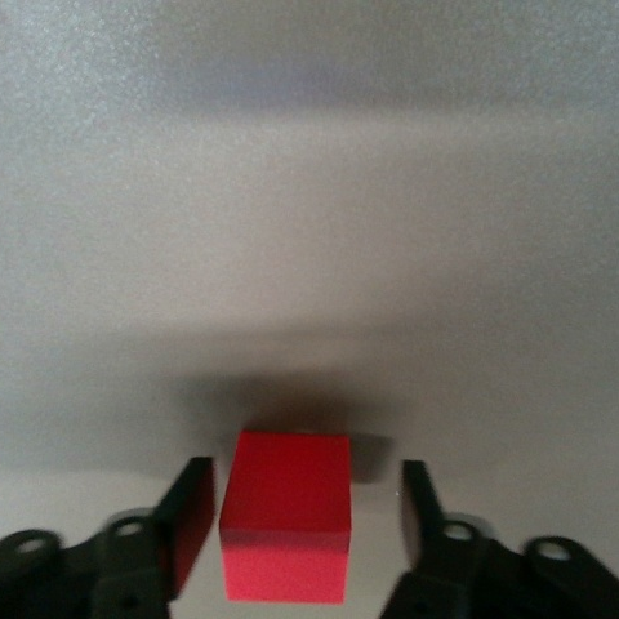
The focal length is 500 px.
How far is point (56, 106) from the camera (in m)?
0.109
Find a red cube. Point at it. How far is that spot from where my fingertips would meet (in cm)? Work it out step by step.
Where the fingertips would meet: pixel (306, 504), depth ≈ 16.4 cm
Red cube: pixel (288, 533), depth ≈ 12.6 cm
Ahead = object depth − fingertip depth = 12.6 − 16.4 = -3.8 cm
Right of the fingertips ≈ -0.2 cm
Down from the fingertips ≈ -0.7 cm
Straight-line distance = √(ahead² + right² + down²) = √((-3.8)² + (-0.2)² + (-0.7)²) = 3.9 cm
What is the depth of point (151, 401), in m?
0.149
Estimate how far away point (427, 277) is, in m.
0.128
